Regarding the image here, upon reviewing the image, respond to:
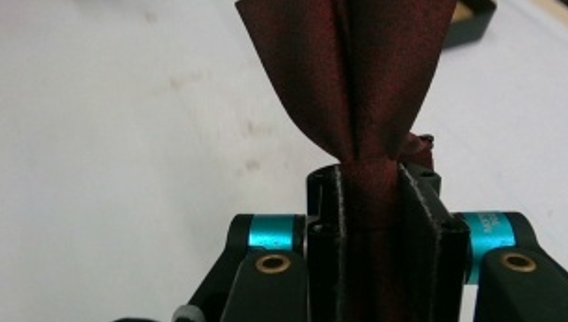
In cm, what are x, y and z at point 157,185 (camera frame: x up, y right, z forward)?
(-1.5, -7.4, 24.8)

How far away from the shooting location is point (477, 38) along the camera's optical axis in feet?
1.131

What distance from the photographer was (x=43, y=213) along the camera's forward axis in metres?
0.236

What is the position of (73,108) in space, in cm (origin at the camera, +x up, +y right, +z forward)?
(3.5, -14.1, 29.1)

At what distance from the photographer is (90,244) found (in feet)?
0.732

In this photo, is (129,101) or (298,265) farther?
(129,101)

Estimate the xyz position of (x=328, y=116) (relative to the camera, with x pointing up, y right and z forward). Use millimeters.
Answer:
(11, 11, 98)

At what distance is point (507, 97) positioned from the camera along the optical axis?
303 mm

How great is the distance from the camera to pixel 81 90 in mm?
303

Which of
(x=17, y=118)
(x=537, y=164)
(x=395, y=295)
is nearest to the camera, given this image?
(x=395, y=295)

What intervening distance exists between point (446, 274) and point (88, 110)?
0.276 metres

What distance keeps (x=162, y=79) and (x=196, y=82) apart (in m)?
0.025

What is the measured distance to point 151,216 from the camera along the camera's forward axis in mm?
234

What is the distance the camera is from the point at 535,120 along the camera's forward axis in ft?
0.939

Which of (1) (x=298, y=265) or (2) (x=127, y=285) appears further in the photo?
(2) (x=127, y=285)

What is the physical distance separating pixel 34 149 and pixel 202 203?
0.114m

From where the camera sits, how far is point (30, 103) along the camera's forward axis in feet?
0.965

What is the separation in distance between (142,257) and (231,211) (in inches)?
2.07

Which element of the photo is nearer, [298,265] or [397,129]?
[298,265]

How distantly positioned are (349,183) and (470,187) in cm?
18.0

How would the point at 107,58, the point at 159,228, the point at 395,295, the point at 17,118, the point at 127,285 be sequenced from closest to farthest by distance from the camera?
1. the point at 395,295
2. the point at 127,285
3. the point at 159,228
4. the point at 17,118
5. the point at 107,58

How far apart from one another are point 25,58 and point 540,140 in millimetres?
384

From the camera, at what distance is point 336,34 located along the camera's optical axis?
9.6 cm
